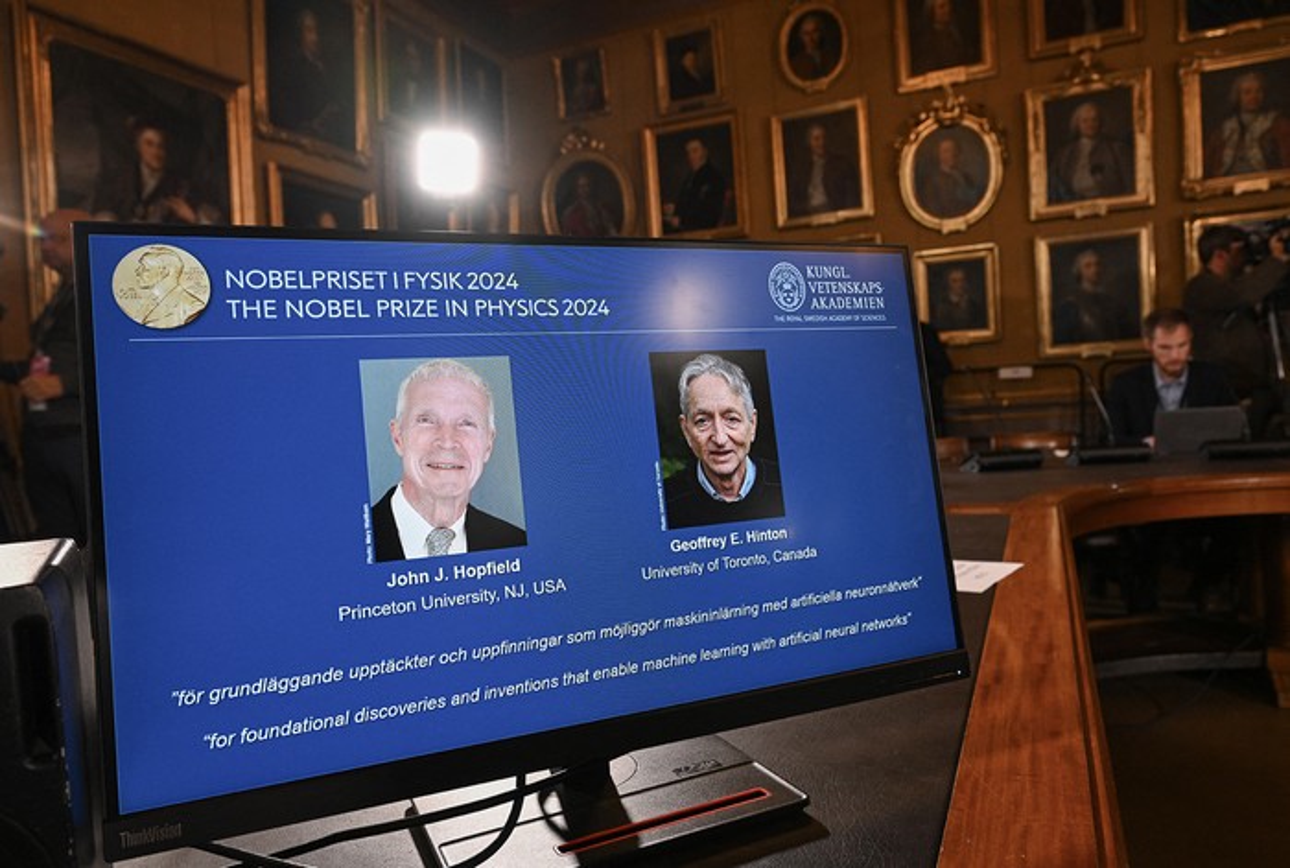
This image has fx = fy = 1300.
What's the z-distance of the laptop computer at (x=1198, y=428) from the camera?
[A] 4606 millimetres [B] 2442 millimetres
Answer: A
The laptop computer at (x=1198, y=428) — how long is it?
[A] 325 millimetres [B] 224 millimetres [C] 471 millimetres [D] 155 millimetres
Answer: A
